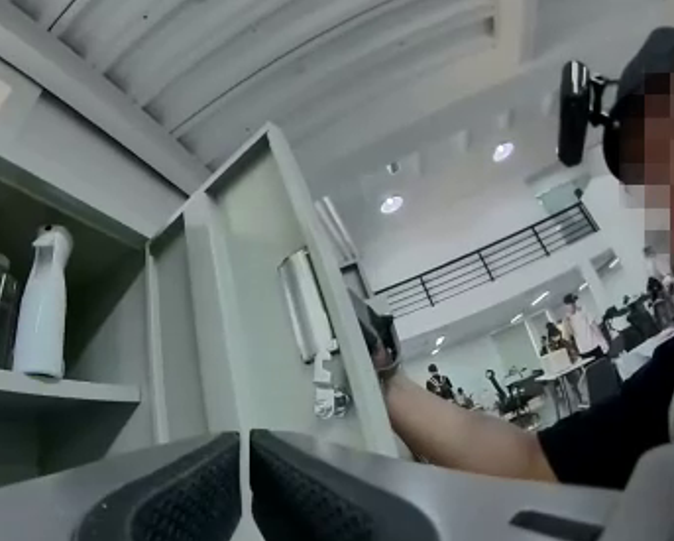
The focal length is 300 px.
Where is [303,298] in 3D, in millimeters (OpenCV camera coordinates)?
(-25, 21, 225)

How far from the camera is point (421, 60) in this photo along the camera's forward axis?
1.483 m

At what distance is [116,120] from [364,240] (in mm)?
6188

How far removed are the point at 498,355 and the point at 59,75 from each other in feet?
25.845

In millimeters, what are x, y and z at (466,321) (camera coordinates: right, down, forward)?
(2868, 1067, 6574)

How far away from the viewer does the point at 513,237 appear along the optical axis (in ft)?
20.837

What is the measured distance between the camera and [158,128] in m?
1.172

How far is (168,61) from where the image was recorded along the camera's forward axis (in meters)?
0.987

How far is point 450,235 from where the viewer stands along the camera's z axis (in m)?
6.573

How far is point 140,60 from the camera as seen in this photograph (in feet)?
3.022

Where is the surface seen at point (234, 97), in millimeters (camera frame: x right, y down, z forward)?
(-440, -840, 1267)

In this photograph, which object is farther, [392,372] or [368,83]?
[368,83]

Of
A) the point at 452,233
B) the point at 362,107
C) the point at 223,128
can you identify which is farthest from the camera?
the point at 452,233

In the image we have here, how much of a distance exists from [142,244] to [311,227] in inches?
11.79

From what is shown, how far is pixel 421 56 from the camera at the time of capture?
146.2cm

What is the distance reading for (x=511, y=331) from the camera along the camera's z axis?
6638mm

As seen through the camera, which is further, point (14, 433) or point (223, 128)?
point (223, 128)

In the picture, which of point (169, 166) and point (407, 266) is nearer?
point (169, 166)

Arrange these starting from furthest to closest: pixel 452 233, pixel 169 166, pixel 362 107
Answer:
1. pixel 452 233
2. pixel 362 107
3. pixel 169 166

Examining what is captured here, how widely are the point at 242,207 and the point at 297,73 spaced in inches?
52.47

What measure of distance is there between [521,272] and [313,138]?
641.0 centimetres

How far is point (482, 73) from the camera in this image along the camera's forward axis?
1.469m

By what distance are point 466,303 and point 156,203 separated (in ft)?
21.779
